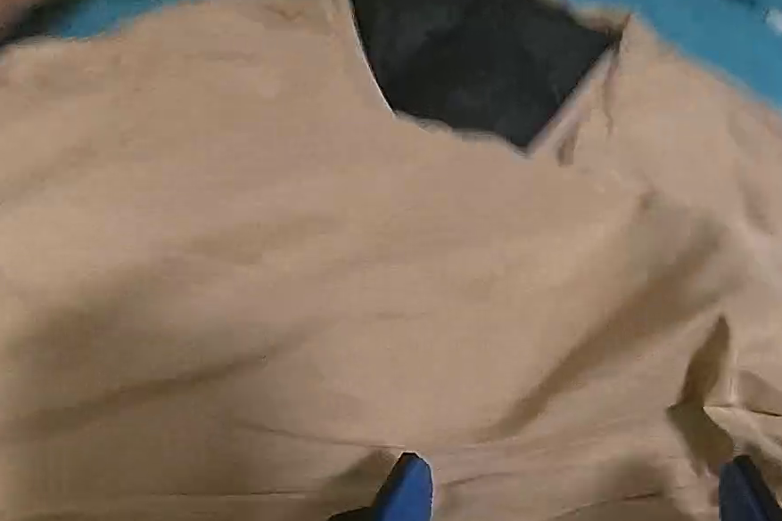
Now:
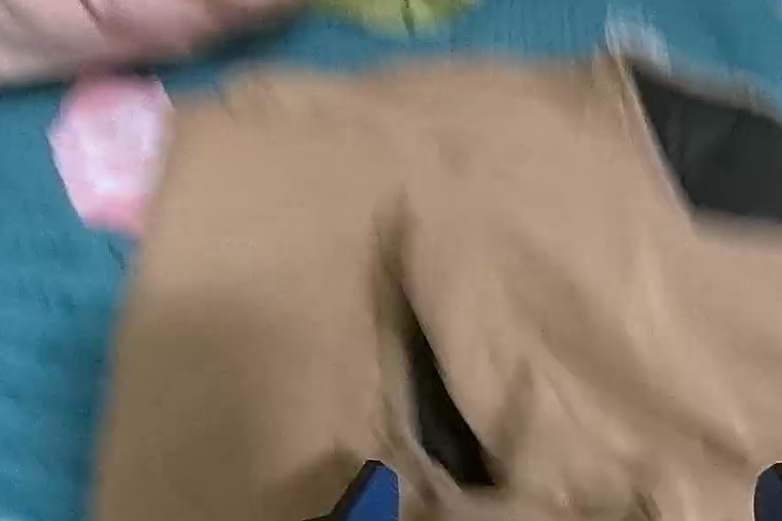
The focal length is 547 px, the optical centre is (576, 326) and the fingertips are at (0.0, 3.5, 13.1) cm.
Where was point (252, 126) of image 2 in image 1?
out of view
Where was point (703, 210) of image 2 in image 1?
[417, 104]
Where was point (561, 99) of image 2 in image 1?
[265, 8]
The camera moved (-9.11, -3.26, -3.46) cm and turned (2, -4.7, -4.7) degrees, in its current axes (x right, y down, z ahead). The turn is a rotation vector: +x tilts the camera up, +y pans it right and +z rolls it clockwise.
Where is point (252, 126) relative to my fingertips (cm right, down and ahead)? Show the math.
Same point in image 1: out of view, so can't triangulate
Depth by eye ≈ 15.1 cm
Right of the camera ≈ -10.9 cm
Down from the camera ≈ -6.7 cm
Offset = (right, down, depth) − fingertips = (-10.9, -6.7, 15.1) − (0.0, 3.5, 13.1) = (-10.9, -10.2, 2.0) cm
Would the fingertips close on that exact spot? no
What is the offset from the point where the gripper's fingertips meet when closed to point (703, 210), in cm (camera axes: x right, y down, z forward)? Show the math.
Same point in image 1: (417, 104)
Lens distortion: too large to triangulate
Depth by eye ≈ 21.0 cm
Right of the camera ≈ 5.1 cm
Down from the camera ≈ -4.6 cm
Offset = (right, down, depth) − fingertips = (5.1, -4.6, 21.0) − (0.0, 3.5, 13.1) = (5.1, -8.1, 7.9) cm
Would the fingertips close on that exact spot? no
